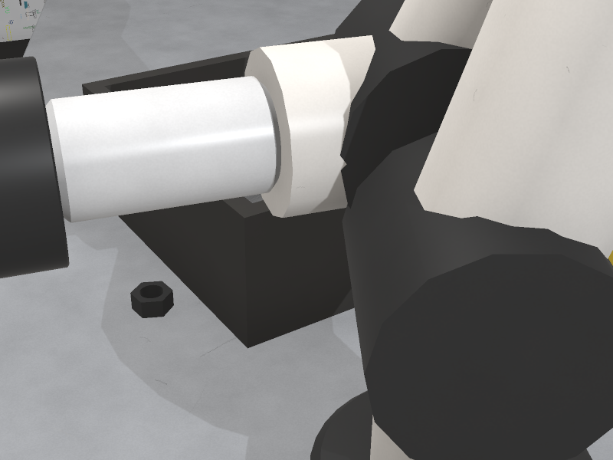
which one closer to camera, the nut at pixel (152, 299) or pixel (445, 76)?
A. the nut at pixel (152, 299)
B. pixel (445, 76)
B
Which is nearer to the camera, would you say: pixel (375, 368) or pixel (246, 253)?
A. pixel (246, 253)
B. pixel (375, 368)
B
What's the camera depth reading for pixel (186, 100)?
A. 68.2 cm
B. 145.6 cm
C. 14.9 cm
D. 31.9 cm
D
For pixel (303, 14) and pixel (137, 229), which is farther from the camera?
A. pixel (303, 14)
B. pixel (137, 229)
A
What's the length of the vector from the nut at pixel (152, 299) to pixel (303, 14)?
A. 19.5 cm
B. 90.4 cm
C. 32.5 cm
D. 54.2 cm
D
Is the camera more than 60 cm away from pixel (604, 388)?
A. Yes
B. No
B
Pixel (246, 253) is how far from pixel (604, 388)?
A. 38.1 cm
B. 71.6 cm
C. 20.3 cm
C
